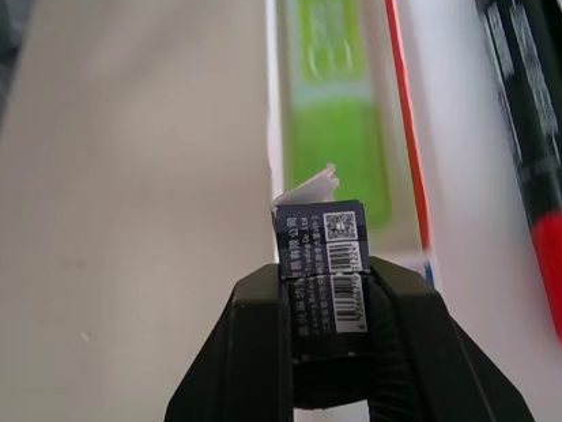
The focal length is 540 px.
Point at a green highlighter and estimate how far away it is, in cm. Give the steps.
Location: (332, 113)
Opposite edges: (289, 78), (371, 70)
Size in the image = √((371 − 289)² + (78 − 70)²) = 82 px
True size ≈ 2.6 cm
Depth = focal length × true size / size in the image = 540 × 2.6 / 82 = 17.1 cm
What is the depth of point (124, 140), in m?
0.177
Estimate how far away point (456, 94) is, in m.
0.169
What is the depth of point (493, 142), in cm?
16.3
